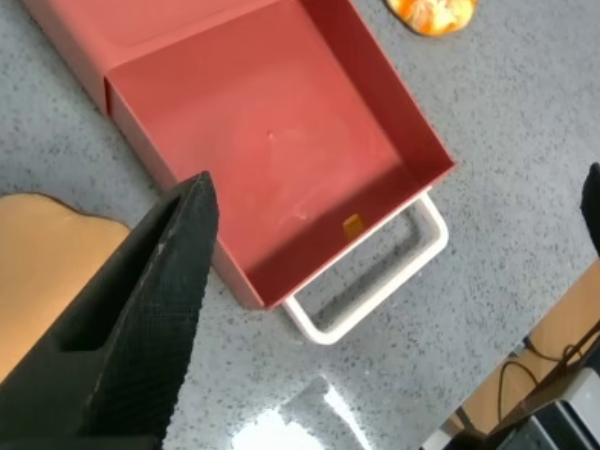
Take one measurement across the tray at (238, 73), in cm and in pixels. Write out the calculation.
Physical size ≈ 20.2 cm
Opposite edges: (137, 152), (350, 1)
Apparent size = sqrt((350 - 137)^2 + (152 - 1)^2) = 261 px
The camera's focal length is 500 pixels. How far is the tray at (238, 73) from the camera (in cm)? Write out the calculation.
Distance = focal length * physical size / apparent size = 500 * 20.2 / 261 = 38.7 cm
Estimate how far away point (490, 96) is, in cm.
52.1
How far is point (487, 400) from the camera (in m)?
1.335
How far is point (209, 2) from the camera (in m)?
0.327
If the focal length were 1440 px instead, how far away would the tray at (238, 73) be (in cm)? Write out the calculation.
Distance = focal length * physical size / apparent size = 1440 * 20.2 / 261 = 111.4 cm
